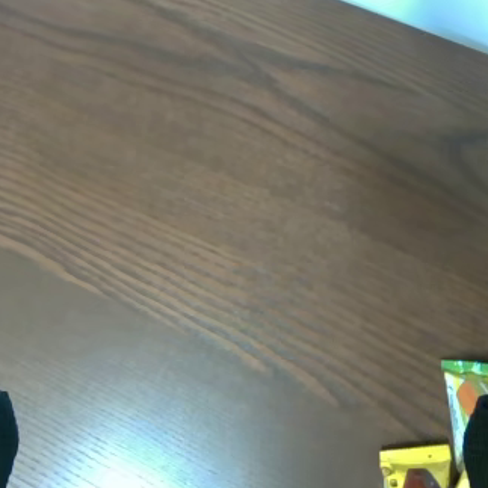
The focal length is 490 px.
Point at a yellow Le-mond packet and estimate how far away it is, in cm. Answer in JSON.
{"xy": [416, 469], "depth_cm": 37.7}
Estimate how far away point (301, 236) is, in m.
0.43
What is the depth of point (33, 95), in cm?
47.5
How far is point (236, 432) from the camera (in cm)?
40.4
